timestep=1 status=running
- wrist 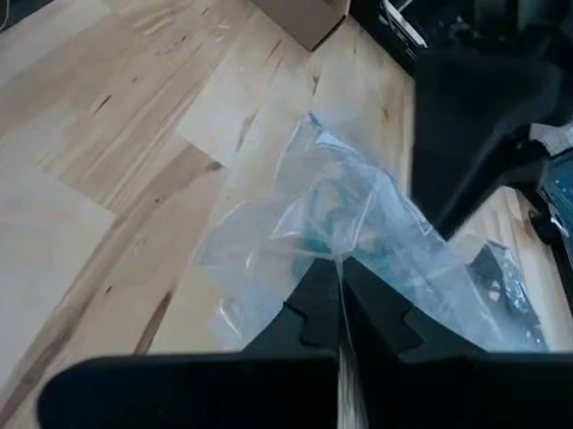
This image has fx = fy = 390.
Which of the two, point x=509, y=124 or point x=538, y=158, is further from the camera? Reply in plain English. Of point x=509, y=124 and point x=538, y=158, the one farther from the camera is point x=538, y=158.
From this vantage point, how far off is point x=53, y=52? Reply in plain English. The estimated depth of point x=53, y=52 from the camera is 22.0 cm.
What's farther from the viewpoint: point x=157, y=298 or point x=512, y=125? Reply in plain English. Between point x=157, y=298 and point x=512, y=125, the more distant from the lens is point x=157, y=298.
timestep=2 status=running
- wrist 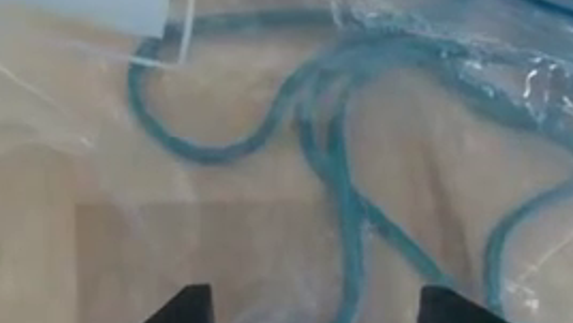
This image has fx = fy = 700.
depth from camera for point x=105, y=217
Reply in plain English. Point x=105, y=217 is at a depth of 11.5 cm.
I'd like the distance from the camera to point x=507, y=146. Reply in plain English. From the lens, point x=507, y=146 is about 13.9 cm away.
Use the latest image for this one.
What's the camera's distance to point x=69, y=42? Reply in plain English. The camera depth at point x=69, y=42 is 12.9 cm.
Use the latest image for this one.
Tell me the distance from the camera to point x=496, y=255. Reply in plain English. Point x=496, y=255 has a depth from the camera of 12.8 cm.
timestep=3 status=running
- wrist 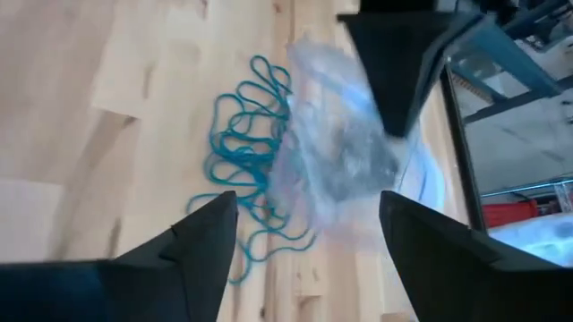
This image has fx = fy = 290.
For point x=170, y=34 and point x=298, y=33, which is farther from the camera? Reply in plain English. Of the pair point x=170, y=34 and point x=298, y=33, the one farther out is point x=298, y=33.
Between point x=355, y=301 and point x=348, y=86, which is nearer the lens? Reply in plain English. In the depth comparison of point x=348, y=86 and point x=355, y=301, the closer one is point x=355, y=301.
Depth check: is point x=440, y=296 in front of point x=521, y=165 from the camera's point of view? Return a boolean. True
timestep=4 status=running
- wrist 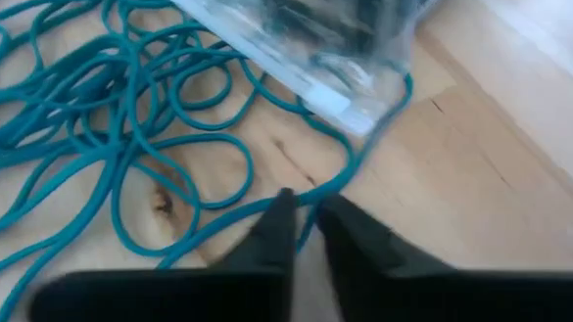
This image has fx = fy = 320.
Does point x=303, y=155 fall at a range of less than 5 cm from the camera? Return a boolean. False
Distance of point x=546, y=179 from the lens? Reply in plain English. Looking through the camera, point x=546, y=179 is about 9.7 cm away.
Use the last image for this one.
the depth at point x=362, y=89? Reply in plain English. The z-distance from the camera to point x=362, y=89 is 10.7 cm.
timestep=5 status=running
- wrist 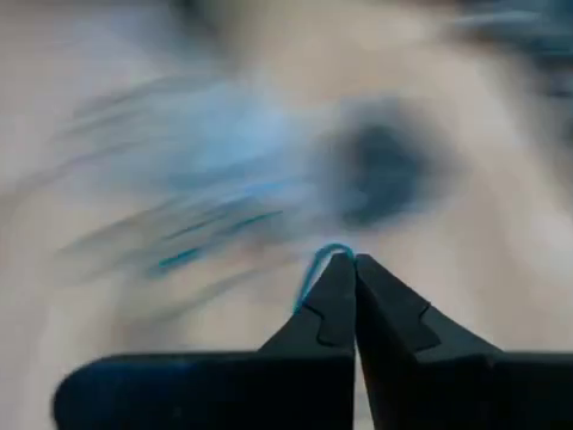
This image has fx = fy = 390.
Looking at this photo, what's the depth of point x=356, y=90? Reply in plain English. The image puts point x=356, y=90 at a depth of 45.2 cm.
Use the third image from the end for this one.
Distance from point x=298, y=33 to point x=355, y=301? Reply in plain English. The estimated distance from point x=298, y=33 to point x=355, y=301 is 37.9 cm.
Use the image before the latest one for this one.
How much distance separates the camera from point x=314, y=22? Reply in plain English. Point x=314, y=22 sits 11.8 cm from the camera.
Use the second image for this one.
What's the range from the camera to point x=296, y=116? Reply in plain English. The distance from the camera to point x=296, y=116 is 13.2 cm.
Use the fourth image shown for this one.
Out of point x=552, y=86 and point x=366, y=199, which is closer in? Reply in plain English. From the camera's viewpoint, the closer of point x=552, y=86 and point x=366, y=199 is point x=366, y=199.
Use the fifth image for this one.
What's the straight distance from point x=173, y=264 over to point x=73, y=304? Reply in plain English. Point x=173, y=264 and point x=73, y=304 are 6.8 cm apart.
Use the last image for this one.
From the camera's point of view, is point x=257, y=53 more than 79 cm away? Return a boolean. False
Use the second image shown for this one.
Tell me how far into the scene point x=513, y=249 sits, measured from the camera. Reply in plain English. The camera sees point x=513, y=249 at a depth of 12.9 cm.
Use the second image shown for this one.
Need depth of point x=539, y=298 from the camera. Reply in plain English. Point x=539, y=298 lies at roughly 12.5 cm from the camera.
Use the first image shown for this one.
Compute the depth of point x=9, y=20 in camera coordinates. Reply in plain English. The depth of point x=9, y=20 is 20.3 cm.
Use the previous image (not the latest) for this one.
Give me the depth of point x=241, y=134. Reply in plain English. The estimated depth of point x=241, y=134 from the camera is 11.1 cm.
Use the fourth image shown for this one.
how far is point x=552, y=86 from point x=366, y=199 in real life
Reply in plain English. The 3D distance between point x=366, y=199 and point x=552, y=86 comes to 8.7 cm.
